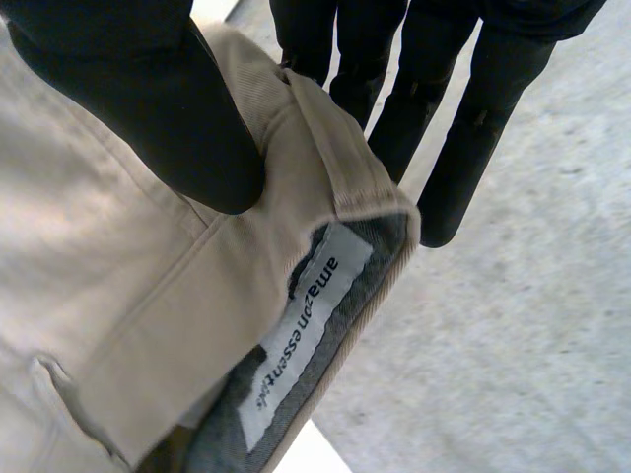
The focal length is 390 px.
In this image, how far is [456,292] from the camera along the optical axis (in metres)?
0.600

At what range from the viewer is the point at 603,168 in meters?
0.499

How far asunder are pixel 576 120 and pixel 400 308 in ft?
1.205

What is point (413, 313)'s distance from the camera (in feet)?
2.073

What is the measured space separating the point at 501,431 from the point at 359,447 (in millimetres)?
226

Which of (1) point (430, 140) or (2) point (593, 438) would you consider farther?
(1) point (430, 140)

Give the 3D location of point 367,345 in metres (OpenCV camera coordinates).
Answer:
(0.094, 0.191, 0.662)

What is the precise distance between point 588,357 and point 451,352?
17.6cm

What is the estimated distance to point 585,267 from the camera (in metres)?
0.510

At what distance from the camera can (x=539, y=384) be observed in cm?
53.8

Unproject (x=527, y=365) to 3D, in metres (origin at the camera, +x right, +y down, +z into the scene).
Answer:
(0.307, 0.188, 0.547)

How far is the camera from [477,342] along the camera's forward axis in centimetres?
58.2

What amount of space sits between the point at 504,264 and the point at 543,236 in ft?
0.213

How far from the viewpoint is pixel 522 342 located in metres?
0.552

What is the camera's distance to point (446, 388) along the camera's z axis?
1.958ft

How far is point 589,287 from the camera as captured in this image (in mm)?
510

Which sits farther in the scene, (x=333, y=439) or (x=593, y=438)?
(x=333, y=439)

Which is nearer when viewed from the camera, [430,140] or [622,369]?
[622,369]

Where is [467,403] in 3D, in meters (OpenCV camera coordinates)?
(0.235, 0.257, 0.581)

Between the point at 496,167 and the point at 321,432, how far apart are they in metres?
0.523
